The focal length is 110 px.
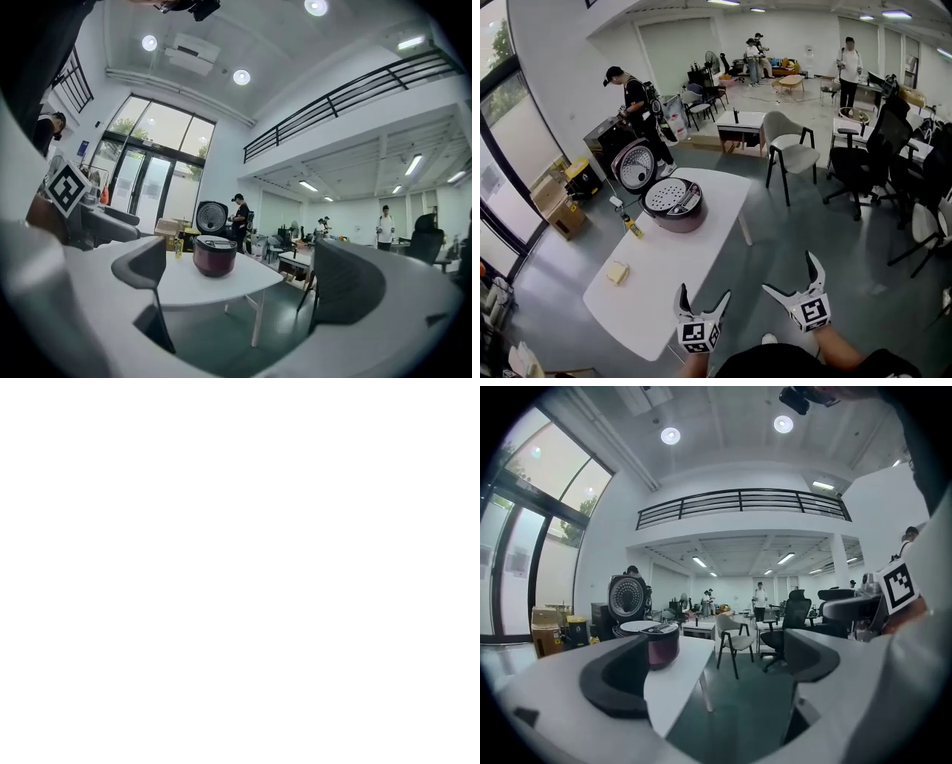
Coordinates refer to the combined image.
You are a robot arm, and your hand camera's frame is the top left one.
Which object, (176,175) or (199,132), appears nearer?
(176,175)

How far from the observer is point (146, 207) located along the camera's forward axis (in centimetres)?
264.2

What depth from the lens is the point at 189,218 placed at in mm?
3210

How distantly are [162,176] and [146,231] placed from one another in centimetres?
161.1

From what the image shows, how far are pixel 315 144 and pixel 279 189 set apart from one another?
132.47 inches

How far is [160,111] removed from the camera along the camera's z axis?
3.01 metres

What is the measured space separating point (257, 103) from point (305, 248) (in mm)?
6639

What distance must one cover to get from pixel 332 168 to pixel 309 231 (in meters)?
4.52

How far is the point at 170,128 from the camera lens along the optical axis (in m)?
3.16

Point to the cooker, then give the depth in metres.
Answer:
(214,254), 0.532 metres

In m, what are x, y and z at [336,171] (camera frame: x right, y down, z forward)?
(2.843, -0.482, 2.545)

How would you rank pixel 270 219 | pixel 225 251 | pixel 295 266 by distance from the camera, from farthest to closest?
1. pixel 270 219
2. pixel 295 266
3. pixel 225 251

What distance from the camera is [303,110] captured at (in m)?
2.08

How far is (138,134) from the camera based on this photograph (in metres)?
2.63

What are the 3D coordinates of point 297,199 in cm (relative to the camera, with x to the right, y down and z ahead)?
(326.8, 54.1, 547.1)

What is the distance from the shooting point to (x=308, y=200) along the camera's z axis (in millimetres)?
5910

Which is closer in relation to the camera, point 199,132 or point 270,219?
point 199,132

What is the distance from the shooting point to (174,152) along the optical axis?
10.332 ft
